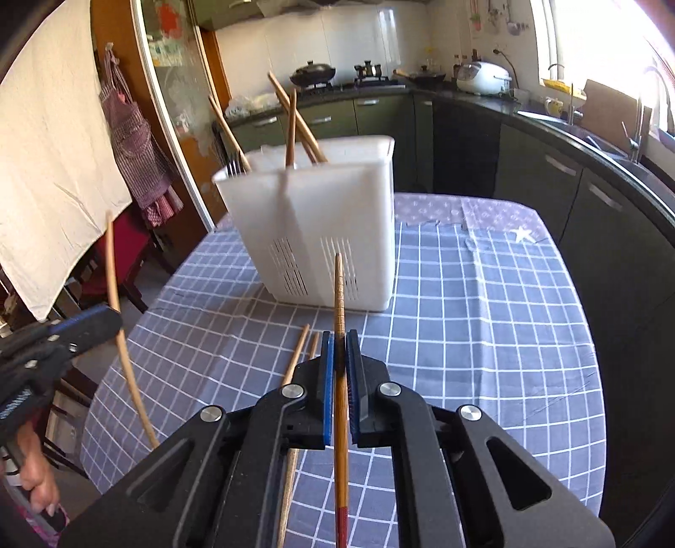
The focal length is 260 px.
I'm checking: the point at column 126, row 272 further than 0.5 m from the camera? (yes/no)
Yes.

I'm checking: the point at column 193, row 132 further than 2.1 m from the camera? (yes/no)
No.

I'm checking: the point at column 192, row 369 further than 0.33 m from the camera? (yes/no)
No.

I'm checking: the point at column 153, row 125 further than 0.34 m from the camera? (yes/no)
Yes.

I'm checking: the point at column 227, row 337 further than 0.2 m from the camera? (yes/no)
Yes.

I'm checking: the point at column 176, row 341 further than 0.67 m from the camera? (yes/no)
No.

